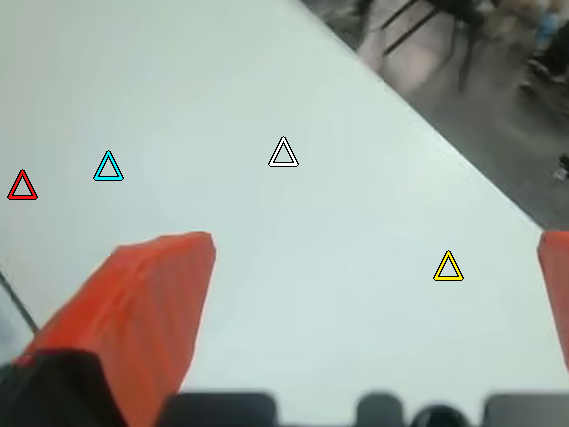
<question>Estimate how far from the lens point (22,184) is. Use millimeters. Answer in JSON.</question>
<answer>{"value_mm": 344}</answer>
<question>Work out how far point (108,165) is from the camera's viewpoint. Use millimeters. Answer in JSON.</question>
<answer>{"value_mm": 382}</answer>
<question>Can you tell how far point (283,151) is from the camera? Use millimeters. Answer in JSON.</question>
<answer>{"value_mm": 473}</answer>
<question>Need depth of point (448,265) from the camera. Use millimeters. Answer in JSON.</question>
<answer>{"value_mm": 427}</answer>
